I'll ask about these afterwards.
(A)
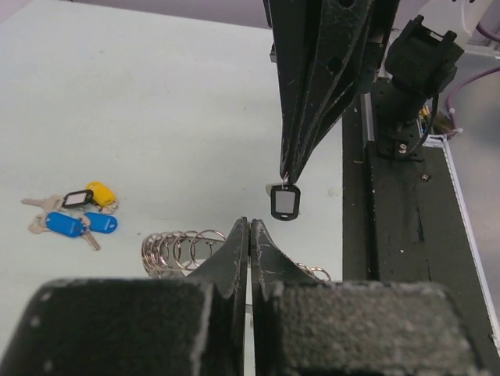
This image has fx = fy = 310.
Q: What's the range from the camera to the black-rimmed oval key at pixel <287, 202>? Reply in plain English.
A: From where the picture was taken, the black-rimmed oval key at pixel <287, 202> is about 220 mm away.
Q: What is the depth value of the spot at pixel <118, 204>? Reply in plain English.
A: The range from the camera to the spot at pixel <118, 204> is 389 mm.
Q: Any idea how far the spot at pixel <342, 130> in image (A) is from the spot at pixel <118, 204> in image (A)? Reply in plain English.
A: The estimated distance from the spot at pixel <118, 204> in image (A) to the spot at pixel <342, 130> in image (A) is 358 mm.
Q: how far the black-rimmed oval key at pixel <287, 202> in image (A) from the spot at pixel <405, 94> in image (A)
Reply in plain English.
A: From the black-rimmed oval key at pixel <287, 202> in image (A) to the spot at pixel <405, 94> in image (A) it is 341 mm.
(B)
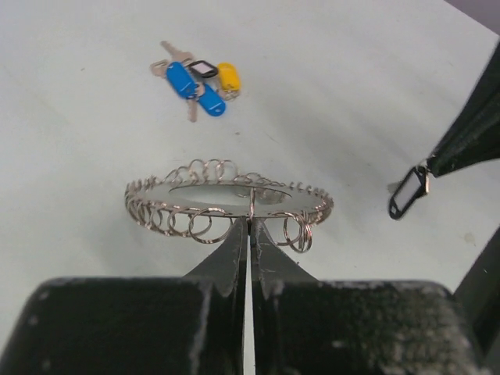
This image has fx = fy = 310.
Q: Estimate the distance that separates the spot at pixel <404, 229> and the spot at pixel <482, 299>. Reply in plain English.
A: The Euclidean distance from the spot at pixel <404, 229> to the spot at pixel <482, 299> measures 87 mm.
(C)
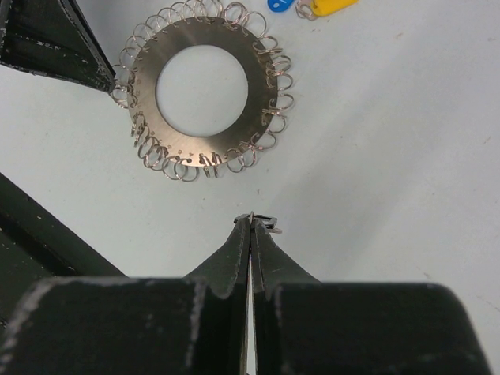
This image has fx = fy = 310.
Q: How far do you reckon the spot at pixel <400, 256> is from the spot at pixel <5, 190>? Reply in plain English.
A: The segment joining the spot at pixel <400, 256> and the spot at pixel <5, 190> has a length of 378 mm.
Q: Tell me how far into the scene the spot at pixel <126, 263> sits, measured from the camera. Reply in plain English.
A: Relative to the camera, the spot at pixel <126, 263> sits at a depth of 283 mm.
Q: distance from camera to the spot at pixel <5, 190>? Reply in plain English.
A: The image puts the spot at pixel <5, 190> at a depth of 304 mm.
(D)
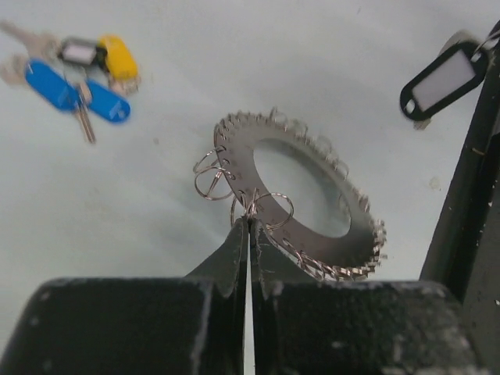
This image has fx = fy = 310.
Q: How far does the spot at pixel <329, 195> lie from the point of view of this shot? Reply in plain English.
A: The camera is separated from the spot at pixel <329, 195> by 260 mm.
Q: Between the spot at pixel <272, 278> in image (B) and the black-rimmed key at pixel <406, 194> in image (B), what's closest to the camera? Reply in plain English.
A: Looking at the spot at pixel <272, 278> in image (B) and the black-rimmed key at pixel <406, 194> in image (B), the camera sits closer to the spot at pixel <272, 278> in image (B).
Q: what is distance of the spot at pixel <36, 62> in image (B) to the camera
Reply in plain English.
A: The z-distance from the camera to the spot at pixel <36, 62> in image (B) is 319 mm.
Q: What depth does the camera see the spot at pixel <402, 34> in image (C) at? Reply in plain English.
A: Judging by eye, the spot at pixel <402, 34> in image (C) is 273 mm from the camera.
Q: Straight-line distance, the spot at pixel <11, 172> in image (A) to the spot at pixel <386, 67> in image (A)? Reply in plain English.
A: The spot at pixel <11, 172> in image (A) and the spot at pixel <386, 67> in image (A) are 539 mm apart.
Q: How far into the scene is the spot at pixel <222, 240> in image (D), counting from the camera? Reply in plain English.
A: The depth of the spot at pixel <222, 240> in image (D) is 233 mm.
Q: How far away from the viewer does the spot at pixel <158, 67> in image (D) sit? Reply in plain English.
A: From where the picture was taken, the spot at pixel <158, 67> in image (D) is about 265 mm away.
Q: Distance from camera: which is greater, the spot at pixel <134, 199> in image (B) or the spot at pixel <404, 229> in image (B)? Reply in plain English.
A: From the camera's viewpoint, the farther of the spot at pixel <134, 199> in image (B) and the spot at pixel <404, 229> in image (B) is the spot at pixel <404, 229> in image (B).
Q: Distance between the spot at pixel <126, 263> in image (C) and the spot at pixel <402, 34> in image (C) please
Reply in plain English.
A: From the spot at pixel <126, 263> in image (C) to the spot at pixel <402, 34> in image (C) it is 324 mm.
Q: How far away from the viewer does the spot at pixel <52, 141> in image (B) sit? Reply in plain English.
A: The scene depth at the spot at pixel <52, 141> in image (B) is 276 mm.
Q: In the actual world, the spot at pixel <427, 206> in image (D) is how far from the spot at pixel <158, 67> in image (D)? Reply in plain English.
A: Measured point to point, the spot at pixel <427, 206> in image (D) and the spot at pixel <158, 67> in image (D) are 273 mm apart.
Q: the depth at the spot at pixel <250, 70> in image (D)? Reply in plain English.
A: Seen from the camera, the spot at pixel <250, 70> in image (D) lies at a depth of 283 mm.
